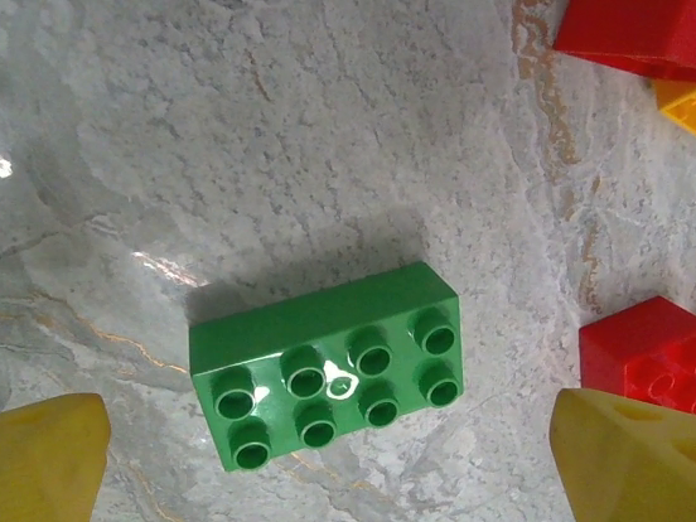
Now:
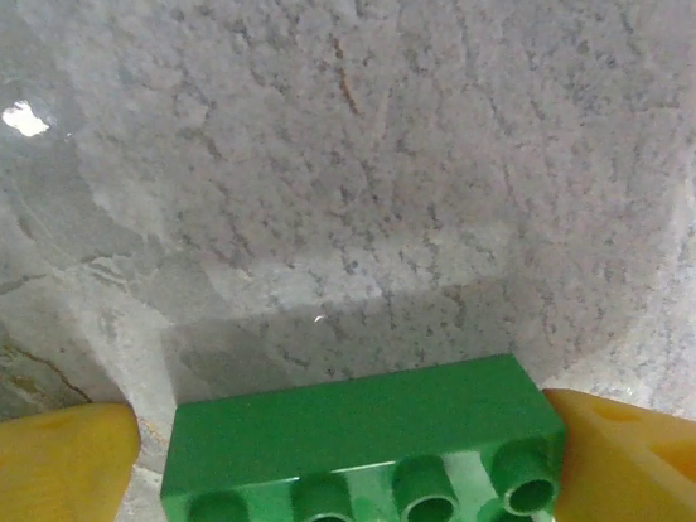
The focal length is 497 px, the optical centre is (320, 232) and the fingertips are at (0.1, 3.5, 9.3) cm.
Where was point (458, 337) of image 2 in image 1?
[360, 256]
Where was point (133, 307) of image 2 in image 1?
[123, 251]
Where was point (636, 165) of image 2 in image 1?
[463, 123]
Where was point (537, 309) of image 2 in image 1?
[414, 231]
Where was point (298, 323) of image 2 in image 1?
[244, 254]
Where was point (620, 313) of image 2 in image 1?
[473, 230]
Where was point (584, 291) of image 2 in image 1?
[445, 216]
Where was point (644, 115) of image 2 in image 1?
[462, 88]
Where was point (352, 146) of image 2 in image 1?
[268, 123]
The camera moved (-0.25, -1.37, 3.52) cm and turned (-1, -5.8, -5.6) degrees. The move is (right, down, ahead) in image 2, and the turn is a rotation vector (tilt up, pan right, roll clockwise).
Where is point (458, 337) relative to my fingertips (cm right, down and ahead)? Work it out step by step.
Match in image 1: (360, 256)
Lens distortion: small
With the camera's turn undone = (360, 256) rotated by (1, 5.8, 5.6) degrees = (409, 254)
Shift in y = 254 - 337 = -83 px
Pixels from centre = 254 - 232 = 22 px
Depth = (focal length * move down - pixels from centre * move ahead) / shift = (497 * (-1.37) - 22 * 3.52) / (-83) = (-680.89 - 77.44) / (-83) = -758.33 / (-83) = 9.1 cm
Right of the camera = (x - centre x) * depth / focal length = (458 - 320) * 9.1 / 497 = 2.5 cm
Down from the camera = (y - centre y) * depth / focal length = (337 - 232) * 9.1 / 497 = 1.9 cm
Offset = (right, down, depth) - fingertips = (2.5, 1.9, 9.1) - (0.1, 3.5, 9.3) = (2.4, -1.6, -0.2) cm
Would closing now pinch that exact spot? maybe
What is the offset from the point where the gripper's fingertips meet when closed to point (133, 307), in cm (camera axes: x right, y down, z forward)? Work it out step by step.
Match in image 1: (123, 251)
Lens distortion: small
With the camera's turn undone = (123, 251) rotated by (1, 5.8, 5.6) degrees = (179, 226)
Shift in y = 226 - 307 = -81 px
Pixels from centre = 226 - 232 = -6 px
Depth = (focal length * move down - pixels from centre * move ahead) / shift = (497 * (-1.37) - (-6) * 3.52) / (-81) = (-680.89 - (-21.12)) / (-81) = -659.77 / (-81) = 8.1 cm
Right of the camera = (x - centre x) * depth / focal length = (133 - 320) * 8.1 / 497 = -3.0 cm
Down from the camera = (y - centre y) * depth / focal length = (307 - 232) * 8.1 / 497 = 1.2 cm
Offset = (right, down, depth) - fingertips = (-3.0, 1.2, 8.1) - (0.1, 3.5, 9.3) = (-3.1, -2.3, -1.2) cm
Would closing now pinch that exact spot? no
